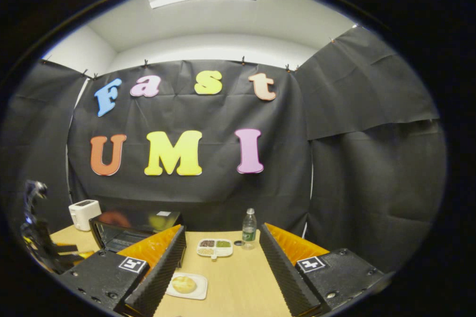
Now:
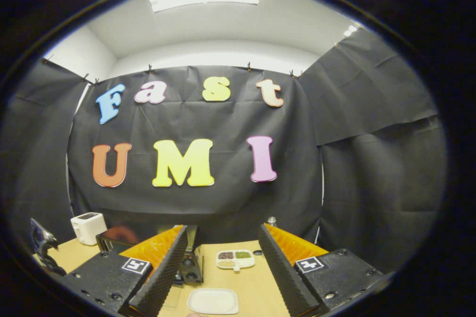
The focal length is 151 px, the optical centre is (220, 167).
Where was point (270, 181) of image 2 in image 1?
[256, 173]
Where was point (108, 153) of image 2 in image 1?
[105, 143]
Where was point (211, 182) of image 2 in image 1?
[199, 172]
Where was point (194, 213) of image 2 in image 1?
[182, 201]
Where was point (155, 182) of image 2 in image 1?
[147, 171]
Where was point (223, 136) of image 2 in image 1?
[212, 128]
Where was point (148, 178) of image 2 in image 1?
[140, 167]
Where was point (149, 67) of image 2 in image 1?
[145, 61]
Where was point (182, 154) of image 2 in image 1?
[173, 145]
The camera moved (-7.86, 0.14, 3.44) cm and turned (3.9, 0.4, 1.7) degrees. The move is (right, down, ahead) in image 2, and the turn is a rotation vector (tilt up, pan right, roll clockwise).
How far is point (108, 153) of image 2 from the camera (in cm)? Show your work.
Match in image 1: (105, 143)
Lens distortion: too large to triangulate
Estimated depth ≈ 77.4 cm
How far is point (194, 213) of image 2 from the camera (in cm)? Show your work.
Match in image 1: (182, 201)
Lens distortion: too large to triangulate
Estimated depth ≈ 77.5 cm
